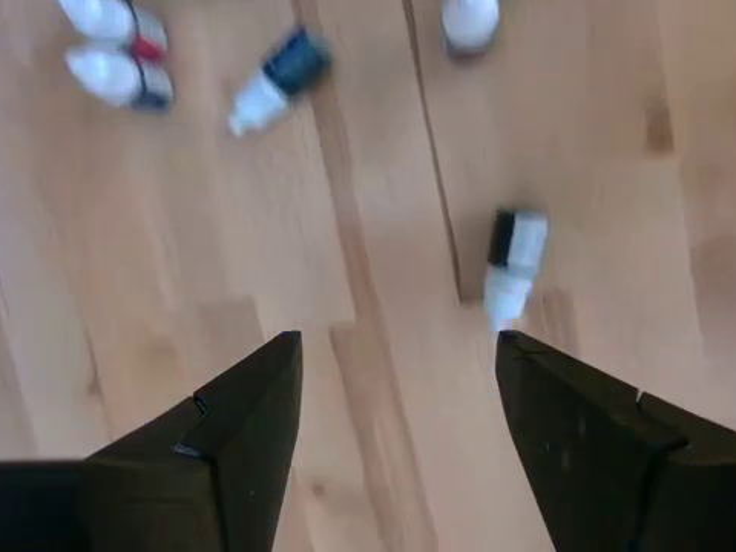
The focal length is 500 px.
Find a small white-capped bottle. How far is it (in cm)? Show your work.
Pixel: (128, 82)
Edge pixels: (66, 56), (172, 101)
Apparent size = √((172 - 66)² + (101 - 56)²) = 115 px
Physical size ≈ 4.4 cm
Distance = focal length · physical size / apparent size = 500 · 4.4 / 115 = 19.1 cm
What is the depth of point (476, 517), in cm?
21.7
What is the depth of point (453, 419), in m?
0.212
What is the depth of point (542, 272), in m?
0.197
